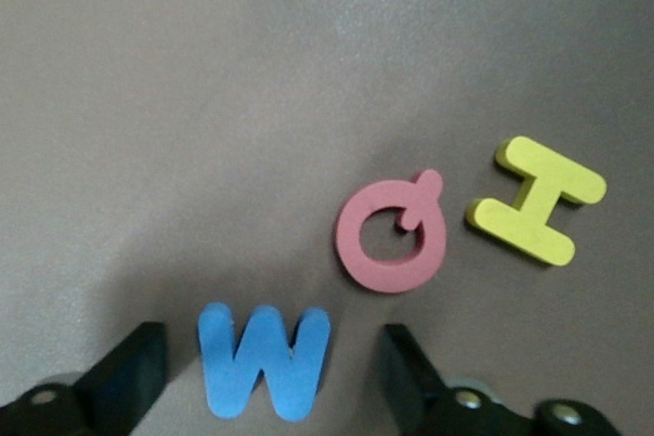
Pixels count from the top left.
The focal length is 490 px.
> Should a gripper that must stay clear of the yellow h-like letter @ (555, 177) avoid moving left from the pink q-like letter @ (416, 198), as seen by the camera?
no
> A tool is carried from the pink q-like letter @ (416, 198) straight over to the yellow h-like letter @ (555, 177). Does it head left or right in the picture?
right
